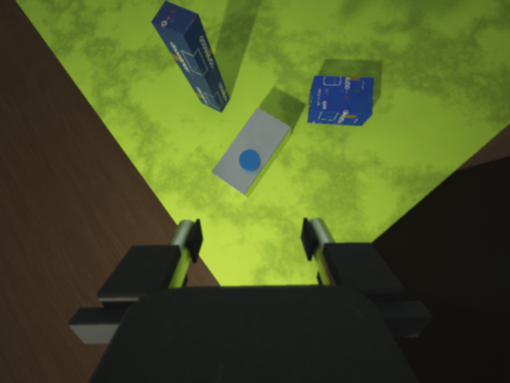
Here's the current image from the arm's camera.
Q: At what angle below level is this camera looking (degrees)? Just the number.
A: 80
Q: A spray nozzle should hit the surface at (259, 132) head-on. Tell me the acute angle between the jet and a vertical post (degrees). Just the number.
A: 0
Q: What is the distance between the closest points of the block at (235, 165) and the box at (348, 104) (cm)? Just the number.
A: 4.4
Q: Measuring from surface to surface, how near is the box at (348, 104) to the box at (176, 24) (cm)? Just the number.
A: 14.8
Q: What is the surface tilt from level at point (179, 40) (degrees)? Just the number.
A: 90
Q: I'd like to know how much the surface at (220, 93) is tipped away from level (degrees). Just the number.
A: 90
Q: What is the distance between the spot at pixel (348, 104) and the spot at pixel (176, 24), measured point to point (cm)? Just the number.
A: 25.7
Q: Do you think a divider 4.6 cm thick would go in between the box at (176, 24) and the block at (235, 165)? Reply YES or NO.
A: YES
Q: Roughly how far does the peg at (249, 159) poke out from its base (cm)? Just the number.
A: 0.9
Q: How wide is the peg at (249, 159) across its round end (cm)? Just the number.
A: 3.3
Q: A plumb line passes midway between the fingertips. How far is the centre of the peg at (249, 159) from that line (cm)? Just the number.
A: 9.9
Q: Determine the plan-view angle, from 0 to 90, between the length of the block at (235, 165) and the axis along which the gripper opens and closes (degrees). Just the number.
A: 54
